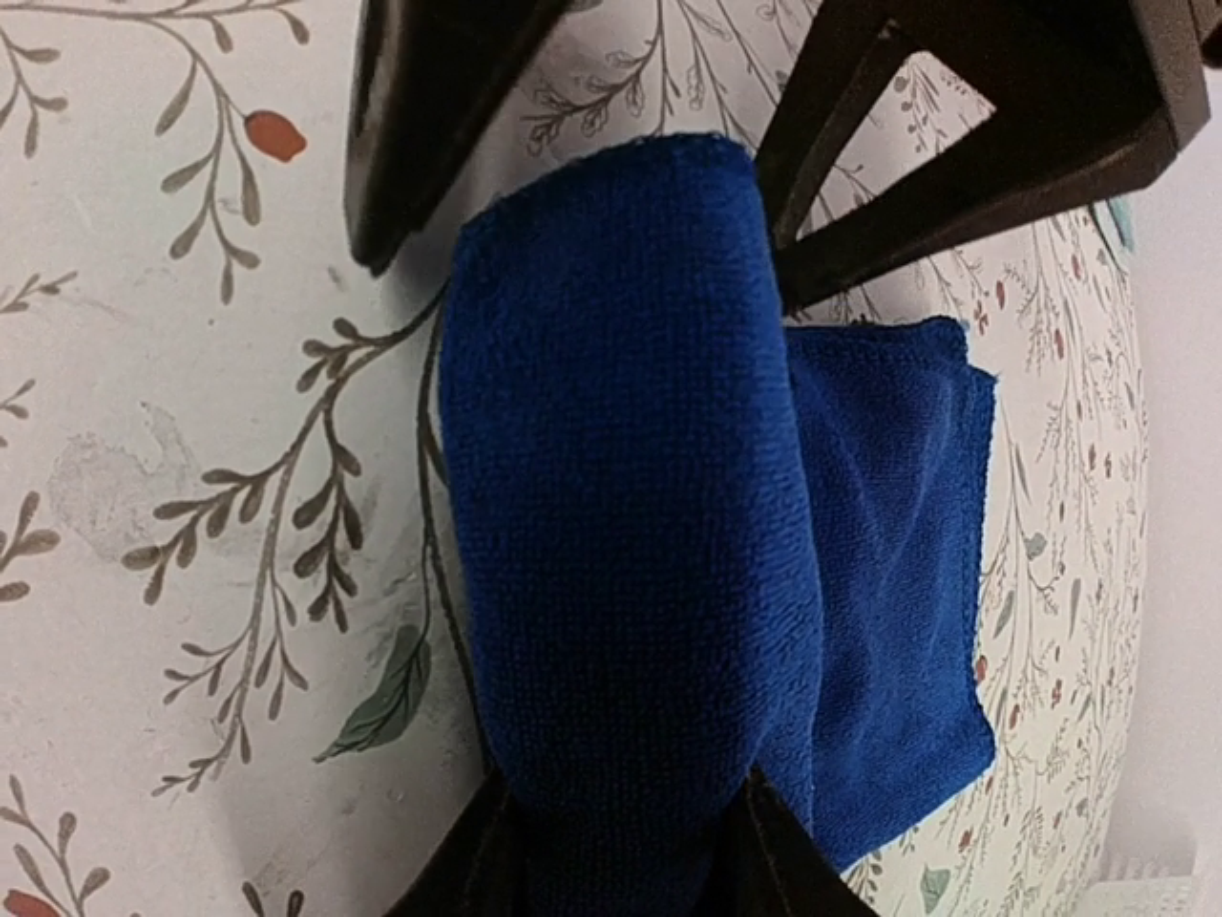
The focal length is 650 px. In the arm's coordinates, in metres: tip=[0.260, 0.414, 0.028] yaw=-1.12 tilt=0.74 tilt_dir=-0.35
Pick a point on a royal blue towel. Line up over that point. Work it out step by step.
Royal blue towel: at (718, 511)
Spot straight below the gripper: (622, 786)
Offset right in the picture ≈ -0.004 m
Offset up in the picture ≈ 0.044 m
Picture right, in the arm's axes = (cos(yaw), sin(yaw)) = (cos(-1.12), sin(-1.12)) = (0.436, -0.900)
Picture up, in the arm's axes = (-sin(yaw), cos(yaw)) = (0.900, 0.436)
Move = offset right × picture right + offset up × picture up = -0.004 × (0.436, -0.900) + 0.044 × (0.900, 0.436) = (0.038, 0.023) m
Target = tip + move = (0.260, 0.414) + (0.038, 0.023) = (0.298, 0.437) m
Distance to move = √(0.038² + 0.023²) = 0.044 m
Already lined up (within 0.02 m)? 0.044 ≥ 0.02, so no
